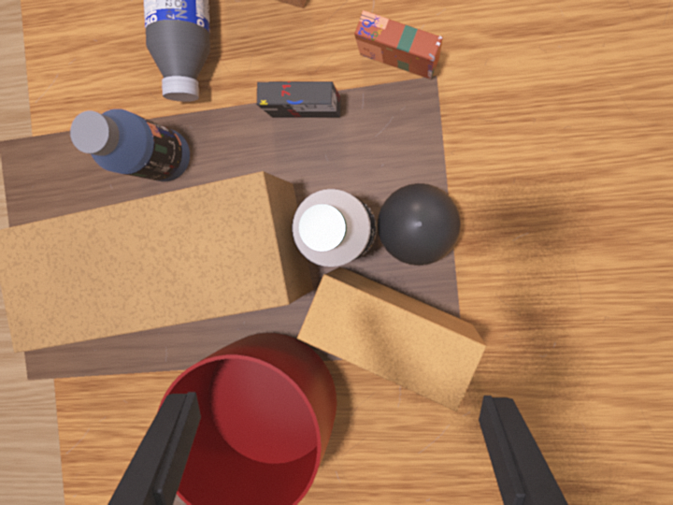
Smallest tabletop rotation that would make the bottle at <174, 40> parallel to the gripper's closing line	88 deg
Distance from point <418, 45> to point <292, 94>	10.4 centimeters
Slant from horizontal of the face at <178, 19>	26 deg
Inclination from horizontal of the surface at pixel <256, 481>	88 deg
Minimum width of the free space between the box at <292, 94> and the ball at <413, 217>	8.4 centimeters
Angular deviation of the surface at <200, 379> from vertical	2 deg
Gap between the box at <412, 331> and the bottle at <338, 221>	0.6 centimeters
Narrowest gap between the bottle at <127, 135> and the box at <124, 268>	2.6 centimeters
